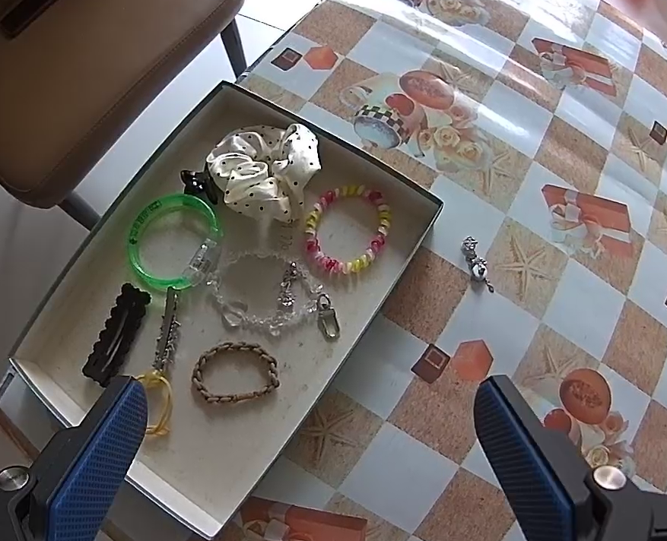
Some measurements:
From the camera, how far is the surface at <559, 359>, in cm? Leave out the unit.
34
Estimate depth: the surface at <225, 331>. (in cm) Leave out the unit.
34
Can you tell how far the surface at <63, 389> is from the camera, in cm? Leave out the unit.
33
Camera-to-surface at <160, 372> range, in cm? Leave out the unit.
33
